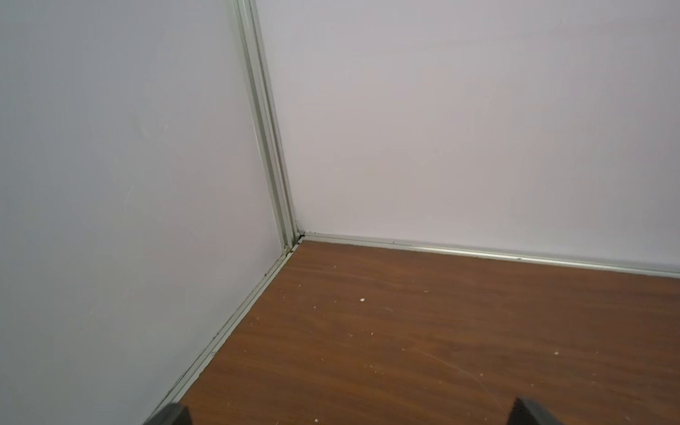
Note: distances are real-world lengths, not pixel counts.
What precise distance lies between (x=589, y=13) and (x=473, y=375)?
1.319ft

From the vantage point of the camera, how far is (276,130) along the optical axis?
1.860 ft

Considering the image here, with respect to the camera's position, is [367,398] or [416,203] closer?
[367,398]

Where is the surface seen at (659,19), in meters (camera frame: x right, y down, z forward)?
(0.342, -0.193, 0.355)

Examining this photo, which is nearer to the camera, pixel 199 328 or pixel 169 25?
pixel 169 25

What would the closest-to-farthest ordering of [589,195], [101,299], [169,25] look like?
[101,299] < [169,25] < [589,195]

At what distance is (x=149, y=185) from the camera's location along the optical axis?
345 millimetres

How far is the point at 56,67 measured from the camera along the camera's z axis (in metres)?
0.262

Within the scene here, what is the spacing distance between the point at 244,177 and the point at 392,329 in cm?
31.8

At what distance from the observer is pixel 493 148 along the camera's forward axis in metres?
0.463

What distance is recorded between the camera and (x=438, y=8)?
41.9 centimetres

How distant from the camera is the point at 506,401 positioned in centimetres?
30.6

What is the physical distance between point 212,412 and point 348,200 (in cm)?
37.7

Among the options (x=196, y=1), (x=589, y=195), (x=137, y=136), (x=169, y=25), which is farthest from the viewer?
(x=589, y=195)

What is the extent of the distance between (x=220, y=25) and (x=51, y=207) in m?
0.311

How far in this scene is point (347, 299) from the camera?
1.498 ft

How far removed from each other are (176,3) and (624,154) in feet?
1.904

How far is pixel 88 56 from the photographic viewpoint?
0.936 ft

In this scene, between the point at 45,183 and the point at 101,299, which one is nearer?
the point at 45,183

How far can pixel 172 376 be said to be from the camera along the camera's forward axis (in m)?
0.379

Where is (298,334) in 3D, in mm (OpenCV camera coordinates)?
(-56, 154, 404)

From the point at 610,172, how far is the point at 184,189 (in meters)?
0.561

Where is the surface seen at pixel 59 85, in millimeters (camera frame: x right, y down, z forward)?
(-236, -99, 264)
